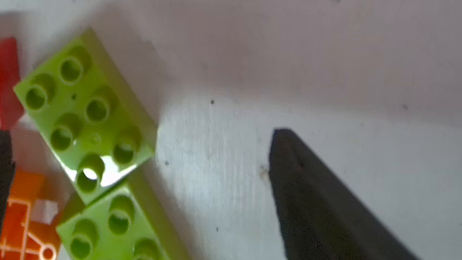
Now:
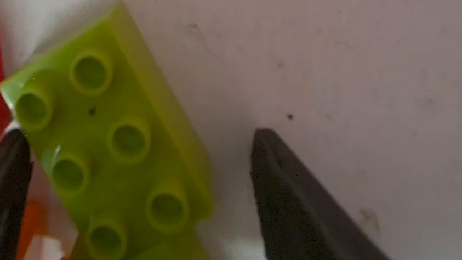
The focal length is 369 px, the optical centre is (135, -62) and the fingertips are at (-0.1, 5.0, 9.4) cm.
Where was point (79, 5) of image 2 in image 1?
[71, 29]
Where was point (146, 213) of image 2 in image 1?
[115, 157]
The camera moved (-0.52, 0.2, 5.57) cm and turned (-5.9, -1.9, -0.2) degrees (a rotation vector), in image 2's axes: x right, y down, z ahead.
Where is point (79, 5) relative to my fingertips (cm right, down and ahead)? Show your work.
Match in image 1: (71, 29)
Lens distortion: small, but non-square pixels can throw off triangulation
Estimated depth ~ 10.4 cm
Right of the camera = (x - centre x) * depth / focal length = (79 - 135) * 10.4 / 369 = -1.6 cm
Down from the camera = (y - centre y) * depth / focal length = (5 - (-62)) * 10.4 / 369 = 1.9 cm
Offset = (right, down, depth) - fingertips = (-1.6, 1.9, 10.4) - (-0.1, 5.0, 9.4) = (-1.5, -3.1, 1.0) cm
Is that point where the fingertips would close? no
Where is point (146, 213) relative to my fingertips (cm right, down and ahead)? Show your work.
Match in image 1: (115, 157)
Lens distortion: small
Corrected for the turn = (115, 157) rotated by (5.9, 1.9, 0.2) degrees = (127, 108)
Parallax in y = 108 - 213 = -105 px
Pixels from centre = 108 - (-62) = 170 px
Depth = (focal length * move down - pixels from centre * move ahead) / parallax = (369 * 0.2 - 170 * 5.57) / (-105) = (73.8 - 946.9) / (-105) = -873.1 / (-105) = 8.3 cm
Right of the camera ~ 0.2 cm
Down from the camera ~ 5.8 cm
Offset = (right, down, depth) - fingertips = (0.2, 5.8, 8.3) - (-0.1, 5.0, 9.4) = (0.3, 0.8, -1.1) cm
Is that point where the fingertips would close? yes
